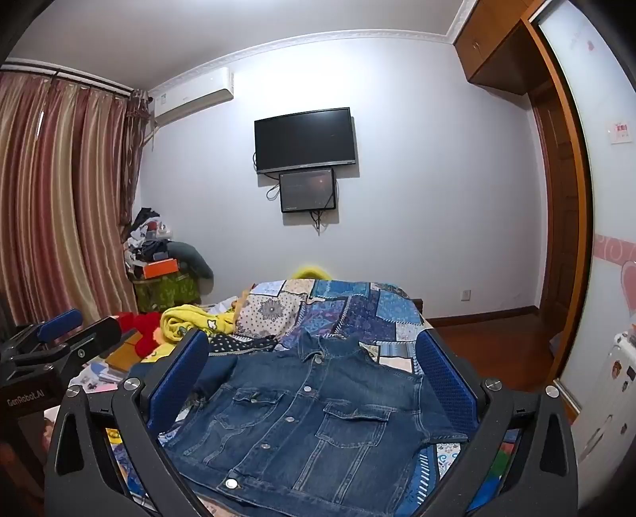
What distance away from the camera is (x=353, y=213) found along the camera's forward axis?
5.627 ft

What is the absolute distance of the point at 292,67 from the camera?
1.542 meters

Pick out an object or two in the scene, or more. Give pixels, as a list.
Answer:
- wardrobe (557, 199)
- curtains (60, 191)

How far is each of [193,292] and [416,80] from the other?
2.526 m

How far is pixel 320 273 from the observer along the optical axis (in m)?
1.829

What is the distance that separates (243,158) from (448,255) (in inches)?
68.67

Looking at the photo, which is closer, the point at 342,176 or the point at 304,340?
the point at 304,340

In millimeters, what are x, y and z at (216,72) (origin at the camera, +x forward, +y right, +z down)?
(1515, -796, -1613)

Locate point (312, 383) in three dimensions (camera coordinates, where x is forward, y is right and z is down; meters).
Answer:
(0.519, 0.006, 0.277)

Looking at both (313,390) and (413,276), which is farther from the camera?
(413,276)

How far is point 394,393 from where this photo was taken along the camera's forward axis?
458 mm

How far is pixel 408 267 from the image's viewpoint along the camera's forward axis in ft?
5.654

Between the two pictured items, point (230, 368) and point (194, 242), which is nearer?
point (230, 368)

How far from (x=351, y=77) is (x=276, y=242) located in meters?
1.448

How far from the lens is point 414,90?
1.426m

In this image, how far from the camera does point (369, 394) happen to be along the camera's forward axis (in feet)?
1.563

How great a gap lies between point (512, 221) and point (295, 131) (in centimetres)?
185.7

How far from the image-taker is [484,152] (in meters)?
1.421
